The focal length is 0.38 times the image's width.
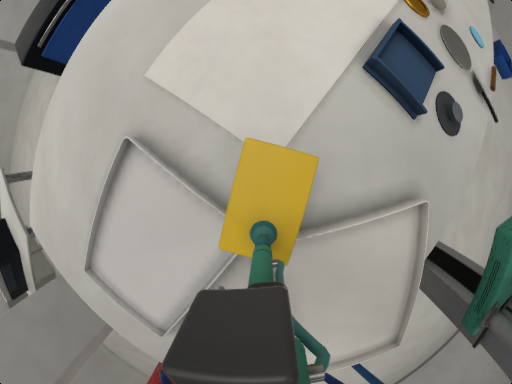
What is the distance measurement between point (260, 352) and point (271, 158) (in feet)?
0.654

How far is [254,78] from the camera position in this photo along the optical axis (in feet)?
0.881

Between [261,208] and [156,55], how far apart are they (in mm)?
348

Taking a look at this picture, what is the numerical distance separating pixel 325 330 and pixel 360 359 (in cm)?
20.9

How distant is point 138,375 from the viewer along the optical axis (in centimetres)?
161.2

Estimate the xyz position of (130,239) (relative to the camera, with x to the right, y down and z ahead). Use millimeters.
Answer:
(-261, 99, 333)

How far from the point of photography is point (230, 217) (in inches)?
8.84

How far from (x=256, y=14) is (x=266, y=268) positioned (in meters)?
0.394

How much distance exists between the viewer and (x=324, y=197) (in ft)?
0.976

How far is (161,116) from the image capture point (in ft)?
0.956

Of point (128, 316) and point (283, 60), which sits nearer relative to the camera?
point (283, 60)

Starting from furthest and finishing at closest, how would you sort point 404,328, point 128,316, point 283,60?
point 128,316
point 404,328
point 283,60

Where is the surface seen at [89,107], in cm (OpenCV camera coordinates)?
(-38.4, -19.5, 29.5)

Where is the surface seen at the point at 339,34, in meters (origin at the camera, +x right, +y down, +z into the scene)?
(0.150, -0.283, 0.241)

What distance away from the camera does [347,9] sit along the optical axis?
22.6 cm

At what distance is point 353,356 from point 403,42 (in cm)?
79.4

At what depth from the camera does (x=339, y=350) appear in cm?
35.7

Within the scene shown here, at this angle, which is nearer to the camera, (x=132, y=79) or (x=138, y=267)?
(x=132, y=79)

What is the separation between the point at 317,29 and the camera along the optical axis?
24.3 cm

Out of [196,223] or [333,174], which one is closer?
[333,174]

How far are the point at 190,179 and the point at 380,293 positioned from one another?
45.3 centimetres

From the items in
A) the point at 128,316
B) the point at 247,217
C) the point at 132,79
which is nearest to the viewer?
the point at 247,217

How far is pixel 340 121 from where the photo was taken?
0.275 m
